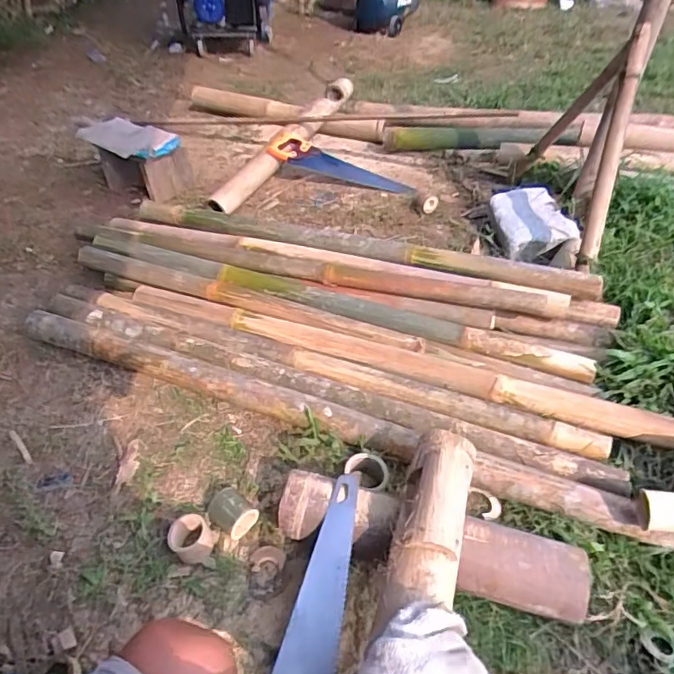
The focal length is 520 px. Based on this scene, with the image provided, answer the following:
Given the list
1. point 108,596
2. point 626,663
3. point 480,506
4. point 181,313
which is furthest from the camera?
point 181,313

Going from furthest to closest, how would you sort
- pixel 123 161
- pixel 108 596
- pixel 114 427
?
pixel 123 161 → pixel 114 427 → pixel 108 596

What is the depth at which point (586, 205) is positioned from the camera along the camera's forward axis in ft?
4.740

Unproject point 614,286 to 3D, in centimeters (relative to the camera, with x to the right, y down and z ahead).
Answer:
(64.5, -11.7, 121.4)

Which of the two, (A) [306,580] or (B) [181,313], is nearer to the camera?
(A) [306,580]

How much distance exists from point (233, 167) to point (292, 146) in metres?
0.380

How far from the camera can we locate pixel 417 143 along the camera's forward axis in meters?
1.918

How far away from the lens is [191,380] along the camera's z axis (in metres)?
1.049

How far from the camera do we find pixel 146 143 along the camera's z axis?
5.494ft

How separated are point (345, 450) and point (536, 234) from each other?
0.851m

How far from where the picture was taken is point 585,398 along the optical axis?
0.997 m

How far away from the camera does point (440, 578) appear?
0.643m

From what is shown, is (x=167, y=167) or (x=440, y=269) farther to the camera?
(x=167, y=167)

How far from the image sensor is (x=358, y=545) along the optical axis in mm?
750

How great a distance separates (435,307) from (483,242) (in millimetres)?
444

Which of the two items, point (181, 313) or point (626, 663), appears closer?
point (626, 663)

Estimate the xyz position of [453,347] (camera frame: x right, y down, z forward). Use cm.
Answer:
(24.9, 2.2, 111.6)

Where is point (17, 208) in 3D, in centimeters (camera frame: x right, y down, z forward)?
(-105.0, -42.1, 171.9)

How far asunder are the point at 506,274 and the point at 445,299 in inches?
5.91

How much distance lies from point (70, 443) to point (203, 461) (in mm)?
260

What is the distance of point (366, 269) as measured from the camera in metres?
1.239

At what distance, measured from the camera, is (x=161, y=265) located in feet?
4.235

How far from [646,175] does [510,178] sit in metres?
0.434
